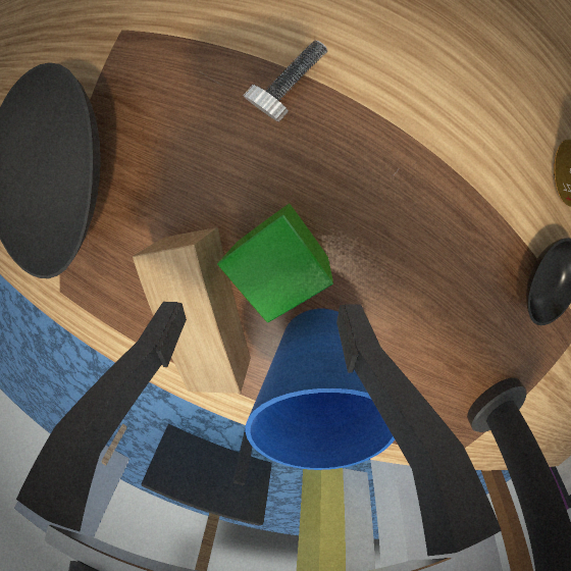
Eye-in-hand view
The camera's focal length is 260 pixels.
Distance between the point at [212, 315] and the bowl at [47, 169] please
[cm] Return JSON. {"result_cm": 22.9}
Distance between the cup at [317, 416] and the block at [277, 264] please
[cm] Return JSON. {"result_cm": 12.7}
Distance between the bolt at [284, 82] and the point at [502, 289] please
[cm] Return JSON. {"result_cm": 24.4}
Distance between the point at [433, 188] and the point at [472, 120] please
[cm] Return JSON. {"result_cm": 6.6}
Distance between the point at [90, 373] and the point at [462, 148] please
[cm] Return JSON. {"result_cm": 223.3}
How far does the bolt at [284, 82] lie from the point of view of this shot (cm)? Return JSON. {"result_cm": 12.5}
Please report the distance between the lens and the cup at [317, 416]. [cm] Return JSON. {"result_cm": 19.0}
